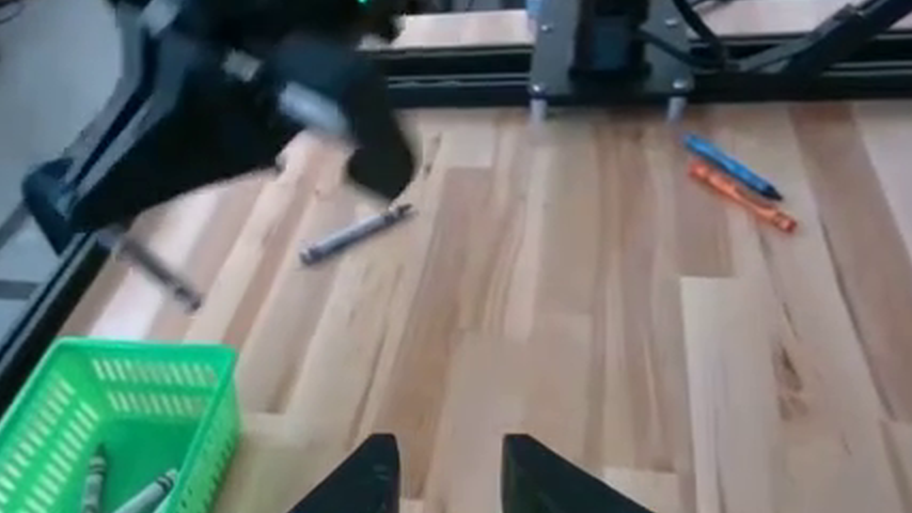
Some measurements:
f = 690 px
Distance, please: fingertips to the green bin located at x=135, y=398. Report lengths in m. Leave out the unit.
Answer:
0.330
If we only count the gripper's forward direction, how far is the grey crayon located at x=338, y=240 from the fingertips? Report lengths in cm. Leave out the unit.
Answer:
39.2
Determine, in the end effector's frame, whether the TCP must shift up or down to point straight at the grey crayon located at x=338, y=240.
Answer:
down
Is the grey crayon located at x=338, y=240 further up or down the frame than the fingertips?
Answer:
up
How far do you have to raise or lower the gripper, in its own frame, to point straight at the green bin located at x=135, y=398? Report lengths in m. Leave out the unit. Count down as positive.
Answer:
0.107
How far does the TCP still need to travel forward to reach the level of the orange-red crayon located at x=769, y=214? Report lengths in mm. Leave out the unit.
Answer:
357
